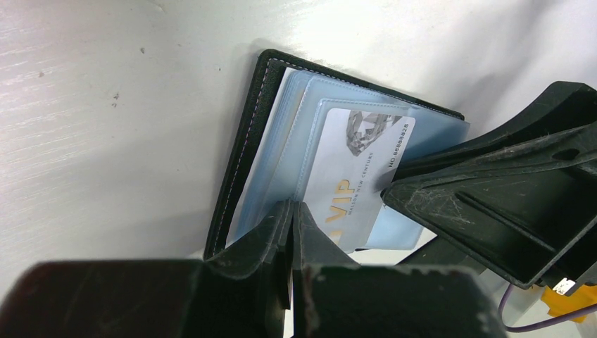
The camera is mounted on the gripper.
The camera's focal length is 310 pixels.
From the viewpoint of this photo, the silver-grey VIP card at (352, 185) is 6.3 in away.
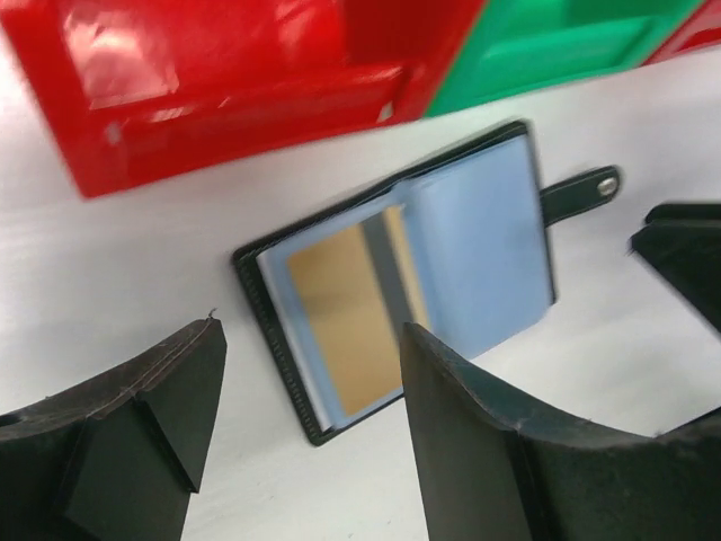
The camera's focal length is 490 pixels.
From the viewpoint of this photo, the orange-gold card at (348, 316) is 8.5 in away.
